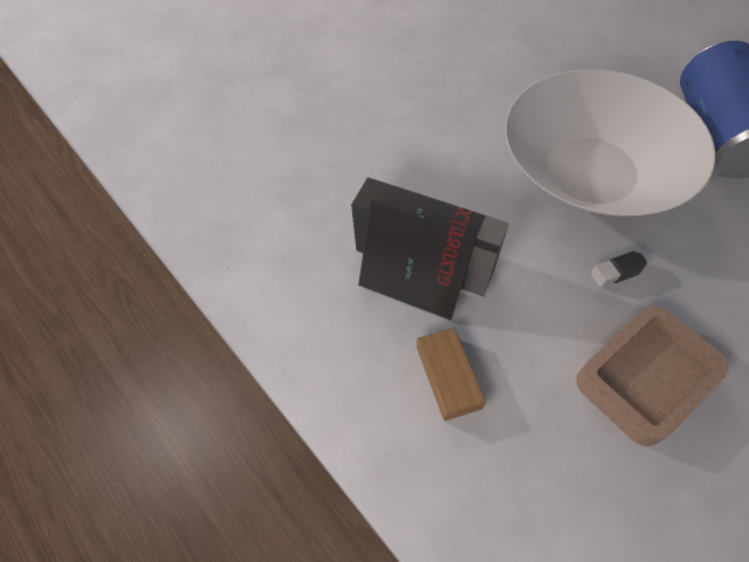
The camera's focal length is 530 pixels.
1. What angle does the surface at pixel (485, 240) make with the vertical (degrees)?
About 90°
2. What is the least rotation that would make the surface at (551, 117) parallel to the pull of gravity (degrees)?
About 50°
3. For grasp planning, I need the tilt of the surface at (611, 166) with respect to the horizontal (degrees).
About 0°
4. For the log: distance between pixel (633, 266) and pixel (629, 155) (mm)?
About 137 mm
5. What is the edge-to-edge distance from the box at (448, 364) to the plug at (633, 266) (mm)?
About 133 mm
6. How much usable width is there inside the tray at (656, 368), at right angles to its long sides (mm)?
About 53 mm
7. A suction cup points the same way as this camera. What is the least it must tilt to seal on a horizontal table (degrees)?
About 31°
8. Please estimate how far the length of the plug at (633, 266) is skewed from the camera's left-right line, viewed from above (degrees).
About 21°
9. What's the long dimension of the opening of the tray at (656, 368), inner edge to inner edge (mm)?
About 74 mm
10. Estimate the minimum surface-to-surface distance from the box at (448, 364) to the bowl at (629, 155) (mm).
About 137 mm
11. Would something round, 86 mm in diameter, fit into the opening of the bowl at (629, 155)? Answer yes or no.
Yes
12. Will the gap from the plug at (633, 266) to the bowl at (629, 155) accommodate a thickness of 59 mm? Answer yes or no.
No
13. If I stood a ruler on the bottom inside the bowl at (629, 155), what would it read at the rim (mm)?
About 43 mm
